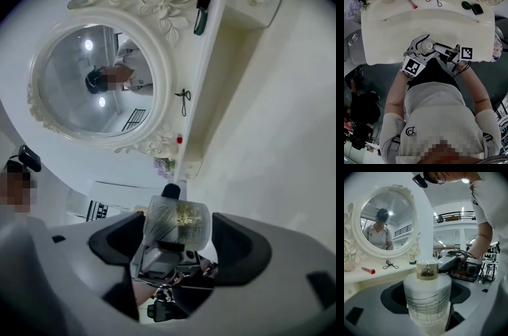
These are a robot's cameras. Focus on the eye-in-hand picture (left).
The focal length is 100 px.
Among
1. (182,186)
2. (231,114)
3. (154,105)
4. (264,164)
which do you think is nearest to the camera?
(264,164)

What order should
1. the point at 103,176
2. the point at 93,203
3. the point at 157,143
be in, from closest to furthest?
the point at 157,143 → the point at 103,176 → the point at 93,203

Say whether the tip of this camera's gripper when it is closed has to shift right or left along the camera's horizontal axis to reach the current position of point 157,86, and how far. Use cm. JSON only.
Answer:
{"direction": "left", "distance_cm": 3.1}

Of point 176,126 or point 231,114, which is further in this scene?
point 176,126

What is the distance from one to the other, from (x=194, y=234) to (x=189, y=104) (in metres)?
0.223

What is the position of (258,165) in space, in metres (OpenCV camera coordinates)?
(0.124, -0.003, 0.105)

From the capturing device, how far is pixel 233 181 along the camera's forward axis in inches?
6.43

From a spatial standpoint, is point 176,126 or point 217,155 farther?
point 176,126

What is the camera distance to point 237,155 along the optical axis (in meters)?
0.155

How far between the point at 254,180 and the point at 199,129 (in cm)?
25.6

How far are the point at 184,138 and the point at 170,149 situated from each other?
7.40 inches

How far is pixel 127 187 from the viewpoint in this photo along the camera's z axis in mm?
1158

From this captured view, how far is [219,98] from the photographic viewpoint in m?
0.216

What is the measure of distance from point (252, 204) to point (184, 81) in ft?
0.989

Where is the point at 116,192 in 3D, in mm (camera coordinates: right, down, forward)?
(-638, 292, 1130)

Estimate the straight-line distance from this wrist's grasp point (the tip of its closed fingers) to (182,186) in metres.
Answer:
0.658

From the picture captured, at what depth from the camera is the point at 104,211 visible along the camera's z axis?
2833 millimetres

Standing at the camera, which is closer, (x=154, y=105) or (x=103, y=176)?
(x=154, y=105)

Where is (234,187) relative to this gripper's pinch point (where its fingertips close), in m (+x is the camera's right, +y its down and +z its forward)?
(0.120, -0.013, 0.050)

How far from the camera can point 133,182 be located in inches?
41.26

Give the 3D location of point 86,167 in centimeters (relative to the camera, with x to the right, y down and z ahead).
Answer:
(-79.9, 0.0, 82.7)

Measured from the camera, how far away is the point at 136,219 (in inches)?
2.98

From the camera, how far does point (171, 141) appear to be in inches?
15.74

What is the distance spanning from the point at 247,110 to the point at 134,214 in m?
0.212

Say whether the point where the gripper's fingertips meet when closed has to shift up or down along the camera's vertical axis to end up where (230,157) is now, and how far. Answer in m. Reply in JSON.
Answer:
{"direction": "up", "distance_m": 0.072}

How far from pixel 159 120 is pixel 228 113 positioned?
0.207 metres

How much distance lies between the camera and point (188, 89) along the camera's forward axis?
17.1 cm
